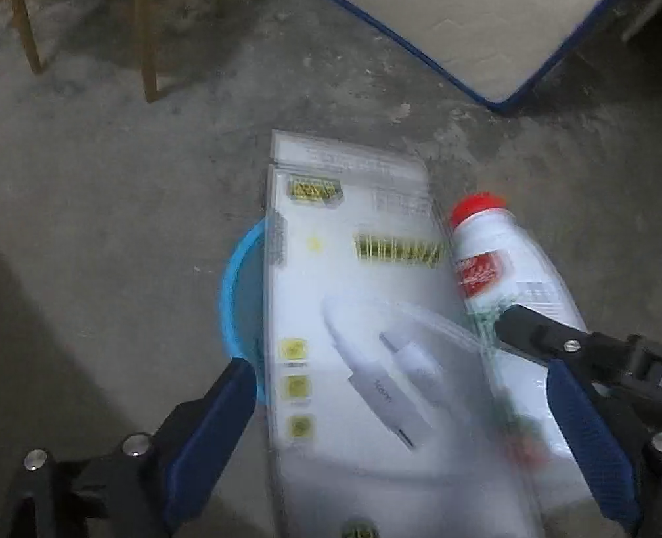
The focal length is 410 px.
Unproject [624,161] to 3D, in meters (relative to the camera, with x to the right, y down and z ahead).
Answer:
(0.899, -0.337, 0.979)

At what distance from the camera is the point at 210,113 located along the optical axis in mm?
705

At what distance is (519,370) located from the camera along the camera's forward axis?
0.559 ft

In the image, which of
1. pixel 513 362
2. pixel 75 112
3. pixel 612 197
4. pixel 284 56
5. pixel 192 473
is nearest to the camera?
pixel 192 473

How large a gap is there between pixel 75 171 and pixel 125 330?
30.6cm

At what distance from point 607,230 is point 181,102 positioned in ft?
3.355

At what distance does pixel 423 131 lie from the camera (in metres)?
0.802

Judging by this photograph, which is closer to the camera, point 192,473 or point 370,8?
point 192,473

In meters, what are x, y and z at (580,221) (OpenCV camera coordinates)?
(0.591, -0.113, 0.825)

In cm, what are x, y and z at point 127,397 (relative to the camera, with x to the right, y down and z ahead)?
(-30.0, 18.2, 51.0)

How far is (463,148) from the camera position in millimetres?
810

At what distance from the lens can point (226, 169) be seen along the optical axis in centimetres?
67.0

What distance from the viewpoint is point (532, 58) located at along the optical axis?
719 mm

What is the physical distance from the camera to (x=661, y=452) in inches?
2.15

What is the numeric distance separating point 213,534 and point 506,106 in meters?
1.044

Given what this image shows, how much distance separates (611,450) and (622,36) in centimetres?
222.7

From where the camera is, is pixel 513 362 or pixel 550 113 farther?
pixel 550 113

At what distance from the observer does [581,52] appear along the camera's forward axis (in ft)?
3.883

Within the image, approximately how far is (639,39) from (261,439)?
103.72 inches

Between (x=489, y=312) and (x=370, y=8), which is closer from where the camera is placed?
(x=489, y=312)

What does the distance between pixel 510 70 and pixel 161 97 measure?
760mm

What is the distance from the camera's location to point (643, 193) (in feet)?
3.132

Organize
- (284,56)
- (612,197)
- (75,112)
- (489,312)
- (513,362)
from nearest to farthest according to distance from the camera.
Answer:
(513,362) < (489,312) < (75,112) < (284,56) < (612,197)
